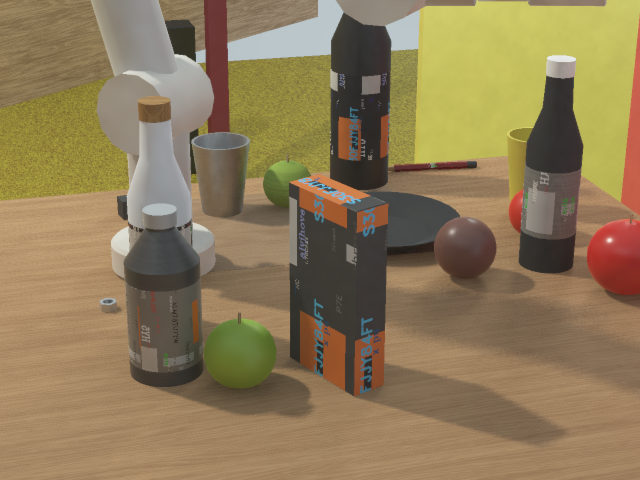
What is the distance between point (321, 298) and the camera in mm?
1106

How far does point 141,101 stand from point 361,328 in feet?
0.95

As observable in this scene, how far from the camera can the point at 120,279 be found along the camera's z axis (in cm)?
133.7

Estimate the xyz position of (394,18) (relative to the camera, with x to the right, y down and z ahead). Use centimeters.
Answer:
(6.2, -18.5, 104.1)

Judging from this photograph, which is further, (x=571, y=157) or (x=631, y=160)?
(x=631, y=160)

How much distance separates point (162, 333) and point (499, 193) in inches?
24.95

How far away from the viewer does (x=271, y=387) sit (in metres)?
1.12

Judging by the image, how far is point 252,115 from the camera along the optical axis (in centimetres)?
510.4

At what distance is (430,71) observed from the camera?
120.89 inches

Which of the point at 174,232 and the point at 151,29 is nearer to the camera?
the point at 174,232

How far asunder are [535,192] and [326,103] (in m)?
3.98

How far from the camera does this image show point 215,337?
109.5 centimetres

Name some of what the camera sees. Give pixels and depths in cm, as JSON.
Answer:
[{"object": "bottle", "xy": [552, 176], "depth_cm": 131.4}, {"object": "pencil", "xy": [432, 166], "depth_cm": 167.1}]

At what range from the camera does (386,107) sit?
5.180 ft

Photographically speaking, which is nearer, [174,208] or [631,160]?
[174,208]

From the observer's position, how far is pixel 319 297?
110.8 centimetres

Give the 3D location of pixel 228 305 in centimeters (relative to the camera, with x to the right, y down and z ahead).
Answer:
(-9.4, 6.7, 127.7)

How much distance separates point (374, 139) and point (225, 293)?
371mm
